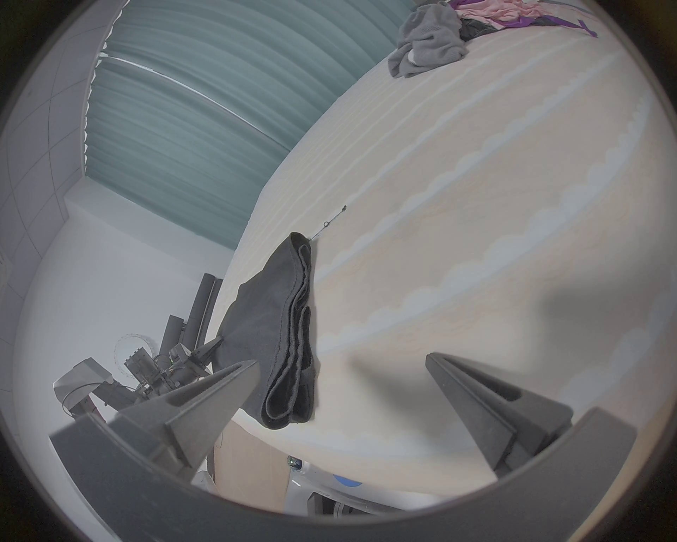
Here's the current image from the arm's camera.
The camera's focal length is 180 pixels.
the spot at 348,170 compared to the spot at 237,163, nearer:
The spot at 348,170.
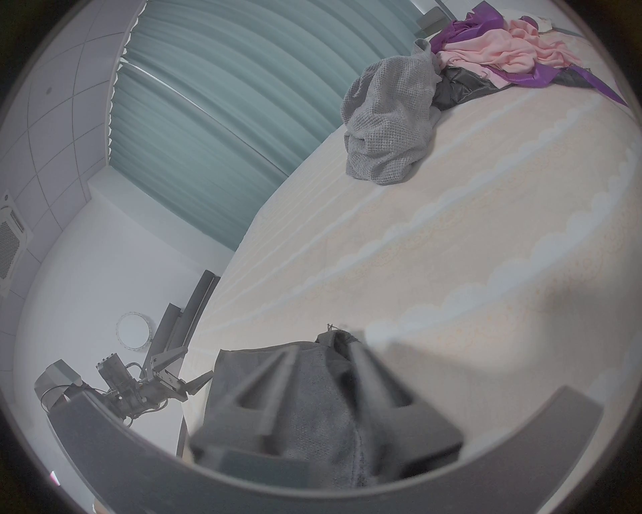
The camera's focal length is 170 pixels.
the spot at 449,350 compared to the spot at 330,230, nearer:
The spot at 449,350.
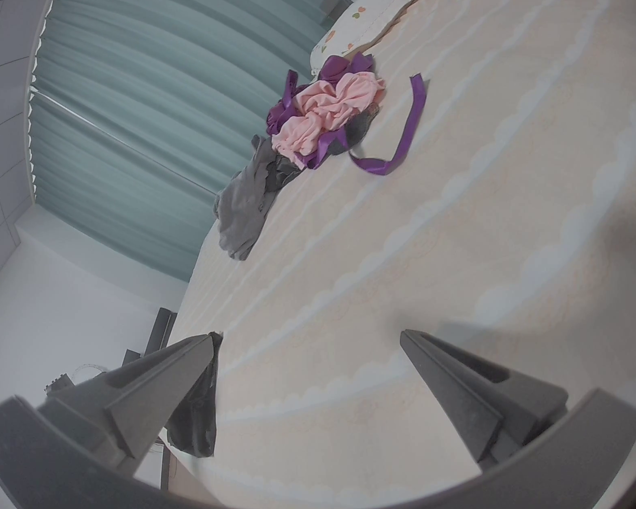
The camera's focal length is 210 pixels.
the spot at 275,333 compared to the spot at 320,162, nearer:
The spot at 275,333.
